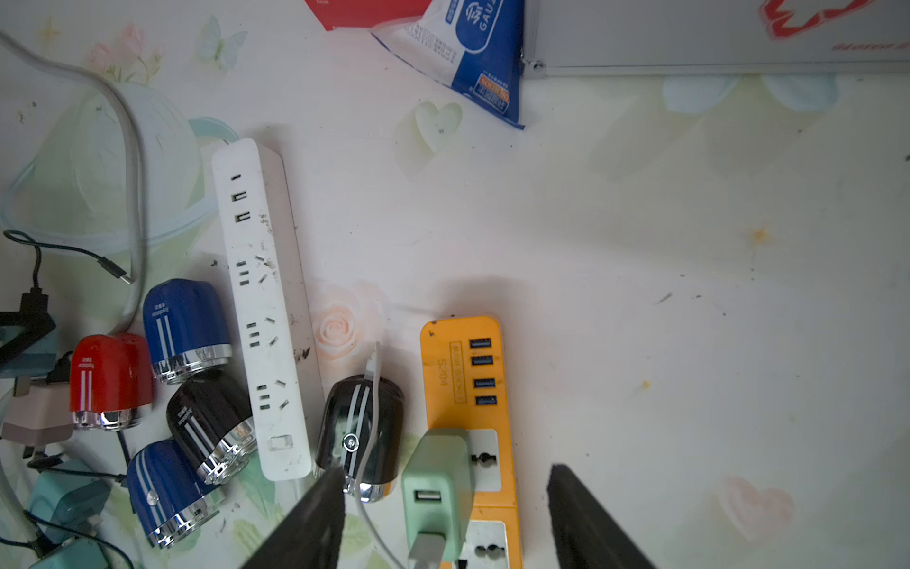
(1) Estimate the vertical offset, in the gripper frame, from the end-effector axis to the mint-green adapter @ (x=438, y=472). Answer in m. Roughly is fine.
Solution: down: 0.05 m
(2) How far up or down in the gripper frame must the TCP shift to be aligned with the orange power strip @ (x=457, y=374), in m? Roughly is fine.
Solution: down: 0.04 m
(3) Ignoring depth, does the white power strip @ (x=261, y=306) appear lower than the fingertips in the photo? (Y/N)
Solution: N
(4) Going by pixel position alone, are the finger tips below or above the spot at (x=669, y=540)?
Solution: above
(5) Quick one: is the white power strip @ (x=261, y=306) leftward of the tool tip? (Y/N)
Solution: Y
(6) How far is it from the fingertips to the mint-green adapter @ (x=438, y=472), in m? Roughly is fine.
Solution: approximately 0.06 m
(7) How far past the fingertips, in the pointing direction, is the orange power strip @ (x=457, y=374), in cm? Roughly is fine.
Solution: approximately 9 cm
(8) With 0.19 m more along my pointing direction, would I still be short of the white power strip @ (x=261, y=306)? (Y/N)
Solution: N
